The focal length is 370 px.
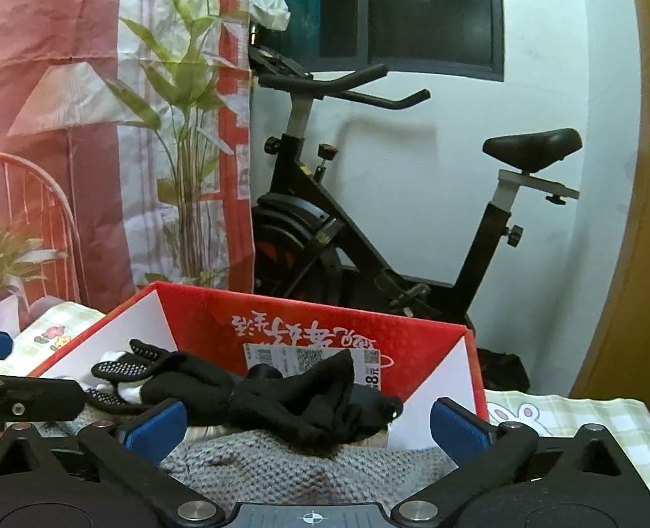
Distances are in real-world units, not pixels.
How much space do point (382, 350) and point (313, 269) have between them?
2.563 ft

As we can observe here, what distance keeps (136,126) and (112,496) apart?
2.472ft

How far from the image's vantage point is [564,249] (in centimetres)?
100.0

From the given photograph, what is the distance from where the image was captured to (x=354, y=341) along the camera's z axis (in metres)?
0.319

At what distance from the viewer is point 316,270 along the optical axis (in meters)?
1.090

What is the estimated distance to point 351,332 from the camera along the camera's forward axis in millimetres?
317

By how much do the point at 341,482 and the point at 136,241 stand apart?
2.321ft

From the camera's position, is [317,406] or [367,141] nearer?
[317,406]

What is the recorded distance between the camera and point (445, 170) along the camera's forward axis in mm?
1117

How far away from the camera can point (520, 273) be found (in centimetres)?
109.3

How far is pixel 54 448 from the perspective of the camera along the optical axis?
0.064 meters

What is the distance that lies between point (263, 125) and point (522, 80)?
2.761ft

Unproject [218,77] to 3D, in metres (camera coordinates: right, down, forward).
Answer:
(-0.246, -0.455, 0.799)

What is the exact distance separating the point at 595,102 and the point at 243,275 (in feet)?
3.727

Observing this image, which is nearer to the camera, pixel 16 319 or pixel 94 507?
pixel 94 507

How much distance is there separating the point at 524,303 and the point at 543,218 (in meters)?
0.289

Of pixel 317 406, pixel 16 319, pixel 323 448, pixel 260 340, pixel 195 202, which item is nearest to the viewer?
pixel 323 448

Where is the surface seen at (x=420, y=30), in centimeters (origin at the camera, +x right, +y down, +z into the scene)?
(34.2, -84.4, 112.5)

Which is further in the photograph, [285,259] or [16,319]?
[285,259]

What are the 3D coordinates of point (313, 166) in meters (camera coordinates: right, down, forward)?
(-0.034, -0.291, 1.096)

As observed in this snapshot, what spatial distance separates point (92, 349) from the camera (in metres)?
0.261

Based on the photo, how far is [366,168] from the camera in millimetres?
1234

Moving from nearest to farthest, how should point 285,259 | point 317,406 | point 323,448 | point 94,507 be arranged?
1. point 94,507
2. point 323,448
3. point 317,406
4. point 285,259
